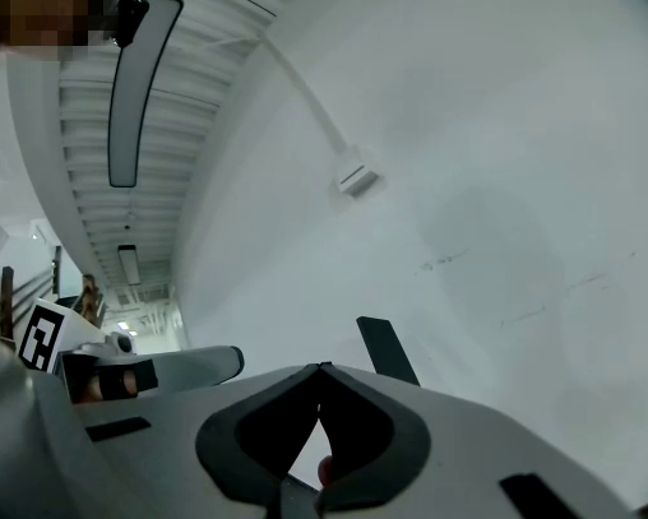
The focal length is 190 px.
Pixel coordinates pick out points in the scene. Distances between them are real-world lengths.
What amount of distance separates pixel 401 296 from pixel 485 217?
0.747 feet

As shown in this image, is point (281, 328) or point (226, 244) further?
point (226, 244)

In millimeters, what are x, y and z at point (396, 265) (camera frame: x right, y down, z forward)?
(156, 13, 400)

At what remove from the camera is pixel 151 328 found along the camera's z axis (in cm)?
354.6

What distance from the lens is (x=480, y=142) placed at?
10.54 inches

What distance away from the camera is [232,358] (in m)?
0.119

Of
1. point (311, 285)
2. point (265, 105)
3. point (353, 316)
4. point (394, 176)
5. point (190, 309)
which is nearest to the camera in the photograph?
point (394, 176)

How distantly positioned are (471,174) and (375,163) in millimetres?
205

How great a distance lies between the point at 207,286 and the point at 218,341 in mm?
405

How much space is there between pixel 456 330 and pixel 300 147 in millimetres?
648

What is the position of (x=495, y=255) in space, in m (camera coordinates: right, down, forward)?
(0.303, -0.008, 0.274)

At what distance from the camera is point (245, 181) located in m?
0.796

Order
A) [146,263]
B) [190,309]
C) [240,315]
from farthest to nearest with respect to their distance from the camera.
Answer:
[146,263], [190,309], [240,315]

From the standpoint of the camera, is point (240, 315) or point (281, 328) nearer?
point (281, 328)

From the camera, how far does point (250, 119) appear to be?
765 millimetres

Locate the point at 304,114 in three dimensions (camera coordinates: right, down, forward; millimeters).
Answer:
(-63, -478, 543)

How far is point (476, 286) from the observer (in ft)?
0.978

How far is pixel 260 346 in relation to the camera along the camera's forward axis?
802mm

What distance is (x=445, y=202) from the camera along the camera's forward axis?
1.068 feet

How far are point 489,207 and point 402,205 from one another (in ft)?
0.551

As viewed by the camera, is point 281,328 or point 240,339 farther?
point 240,339

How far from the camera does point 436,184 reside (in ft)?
1.090

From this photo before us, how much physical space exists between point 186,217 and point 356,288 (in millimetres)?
1876
